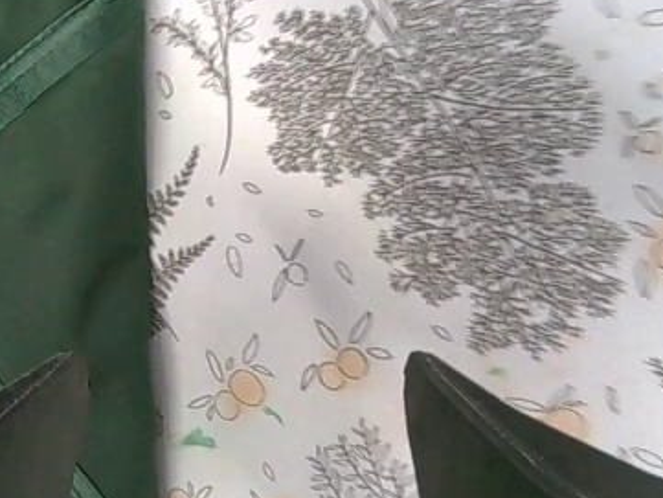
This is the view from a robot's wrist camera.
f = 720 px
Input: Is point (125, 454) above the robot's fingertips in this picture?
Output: no
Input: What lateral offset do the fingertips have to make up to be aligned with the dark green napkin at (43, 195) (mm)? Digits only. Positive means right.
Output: -60
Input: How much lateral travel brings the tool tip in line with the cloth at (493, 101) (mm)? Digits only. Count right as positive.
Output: +65
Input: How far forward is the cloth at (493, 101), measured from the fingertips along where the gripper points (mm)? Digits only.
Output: 76
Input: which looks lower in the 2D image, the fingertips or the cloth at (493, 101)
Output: the fingertips
